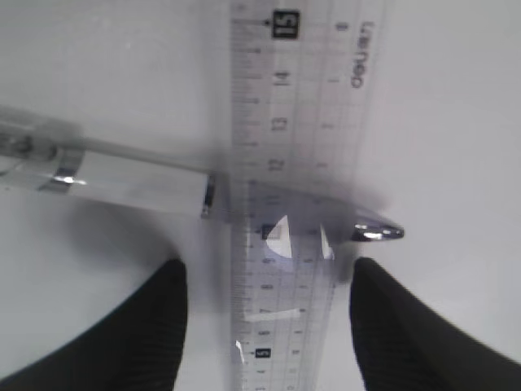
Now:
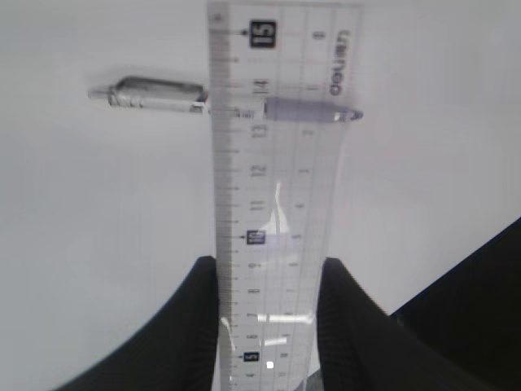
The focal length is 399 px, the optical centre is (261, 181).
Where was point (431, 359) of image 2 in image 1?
on the gripper
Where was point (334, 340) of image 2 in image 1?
on the gripper
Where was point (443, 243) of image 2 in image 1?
out of view
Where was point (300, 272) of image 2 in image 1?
moved
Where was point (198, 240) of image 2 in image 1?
out of view
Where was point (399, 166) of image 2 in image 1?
out of view
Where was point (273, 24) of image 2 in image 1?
moved
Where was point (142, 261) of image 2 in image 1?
out of view
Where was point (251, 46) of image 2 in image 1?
moved
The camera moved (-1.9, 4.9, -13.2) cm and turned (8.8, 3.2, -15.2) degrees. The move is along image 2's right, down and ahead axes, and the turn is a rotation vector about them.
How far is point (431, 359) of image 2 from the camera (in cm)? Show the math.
Same point in image 1: it moves with the camera, so can't triangulate
Depth: about 7.0 cm
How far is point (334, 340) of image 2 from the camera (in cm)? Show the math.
Same point in image 1: it moves with the camera, so can't triangulate
Depth: about 8.5 cm
